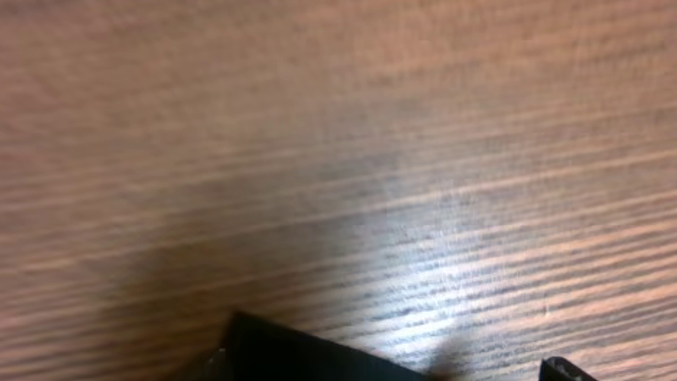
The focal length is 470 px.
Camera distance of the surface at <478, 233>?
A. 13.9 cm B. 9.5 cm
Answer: A
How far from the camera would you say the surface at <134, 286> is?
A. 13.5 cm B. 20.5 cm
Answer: A
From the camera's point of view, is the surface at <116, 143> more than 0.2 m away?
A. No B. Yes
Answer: A
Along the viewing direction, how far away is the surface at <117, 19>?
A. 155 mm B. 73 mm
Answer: A
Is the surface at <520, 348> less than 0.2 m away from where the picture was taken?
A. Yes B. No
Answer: A
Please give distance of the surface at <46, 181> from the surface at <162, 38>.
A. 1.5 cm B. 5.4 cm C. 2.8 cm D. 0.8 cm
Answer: B
